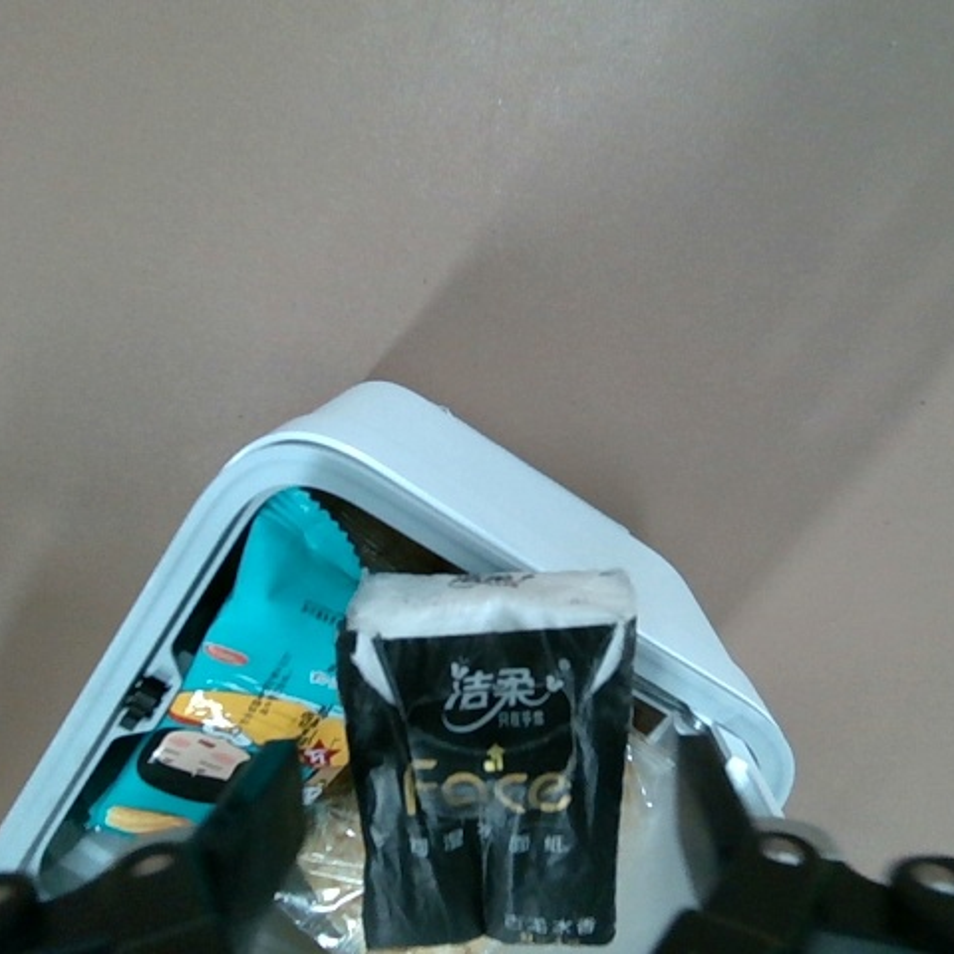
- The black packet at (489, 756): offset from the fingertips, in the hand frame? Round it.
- Right: 0 in, up: 1 in, back: 1 in
